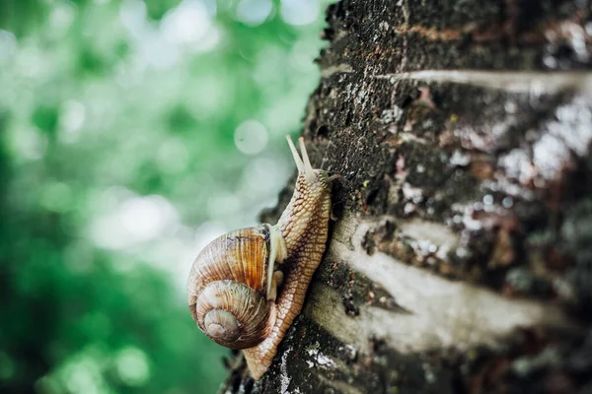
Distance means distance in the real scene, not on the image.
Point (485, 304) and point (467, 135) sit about 40 mm from each other.
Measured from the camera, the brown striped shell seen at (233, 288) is 212 mm away.
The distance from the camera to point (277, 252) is 216 mm.
